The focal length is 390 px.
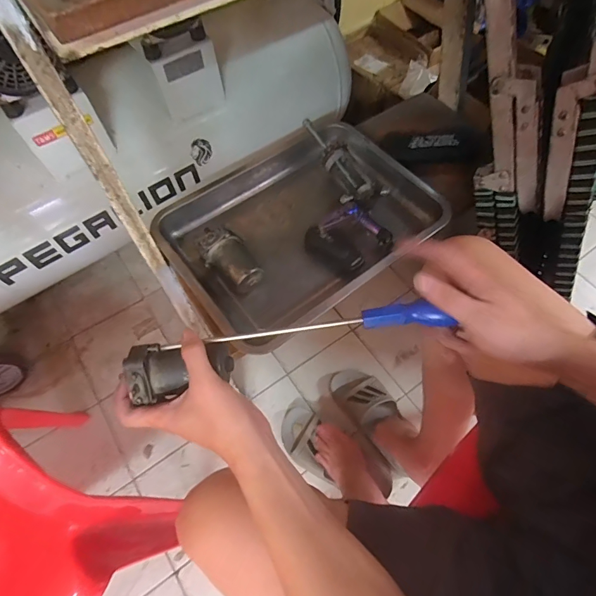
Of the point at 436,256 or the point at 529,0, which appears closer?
the point at 436,256

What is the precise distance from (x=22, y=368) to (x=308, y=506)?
2.810 ft

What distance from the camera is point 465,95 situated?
2.891ft

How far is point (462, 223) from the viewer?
0.68 m

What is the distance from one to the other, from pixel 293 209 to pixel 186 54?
328 millimetres

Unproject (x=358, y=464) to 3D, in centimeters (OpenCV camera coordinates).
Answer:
(11.6, 32.0, 74.7)

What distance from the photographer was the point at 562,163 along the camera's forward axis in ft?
1.53

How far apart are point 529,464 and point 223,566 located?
316 millimetres

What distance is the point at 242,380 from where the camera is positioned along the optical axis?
35.92 inches

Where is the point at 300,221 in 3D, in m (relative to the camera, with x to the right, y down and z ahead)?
(0.004, -0.125, 0.640)

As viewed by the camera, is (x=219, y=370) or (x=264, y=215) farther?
(x=264, y=215)

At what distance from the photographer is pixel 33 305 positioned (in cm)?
100.4

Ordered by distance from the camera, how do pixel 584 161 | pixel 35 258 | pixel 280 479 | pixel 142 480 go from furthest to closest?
pixel 142 480 → pixel 35 258 → pixel 584 161 → pixel 280 479

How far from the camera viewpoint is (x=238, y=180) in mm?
674

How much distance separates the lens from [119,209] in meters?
0.51

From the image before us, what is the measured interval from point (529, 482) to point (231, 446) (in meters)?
0.30

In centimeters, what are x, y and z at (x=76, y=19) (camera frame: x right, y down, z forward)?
(-14.9, -18.7, 26.3)

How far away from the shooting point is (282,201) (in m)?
0.66

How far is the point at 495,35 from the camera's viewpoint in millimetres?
404

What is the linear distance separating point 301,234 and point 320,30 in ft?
1.69

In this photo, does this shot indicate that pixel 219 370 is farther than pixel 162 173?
No

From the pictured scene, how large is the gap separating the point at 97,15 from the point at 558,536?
1.891 ft

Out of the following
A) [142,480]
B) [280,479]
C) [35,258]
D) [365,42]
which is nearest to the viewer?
[280,479]
